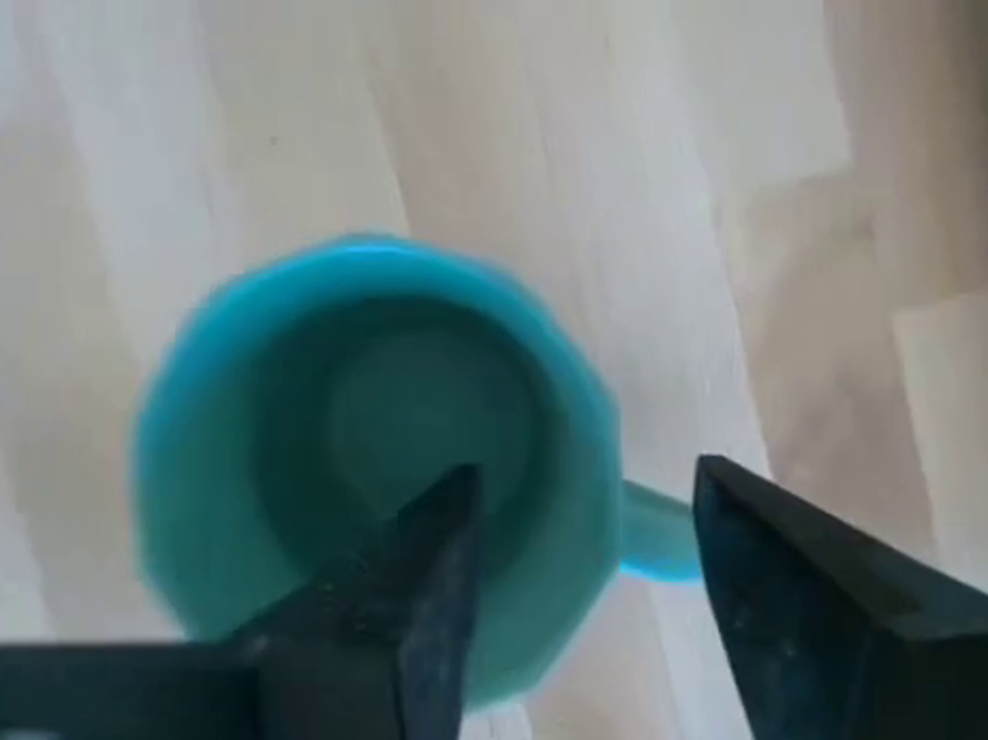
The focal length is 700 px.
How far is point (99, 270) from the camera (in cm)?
21.6
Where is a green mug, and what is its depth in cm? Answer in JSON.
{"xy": [373, 366], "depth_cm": 20.7}
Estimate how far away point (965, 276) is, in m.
0.218
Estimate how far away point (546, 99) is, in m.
0.215
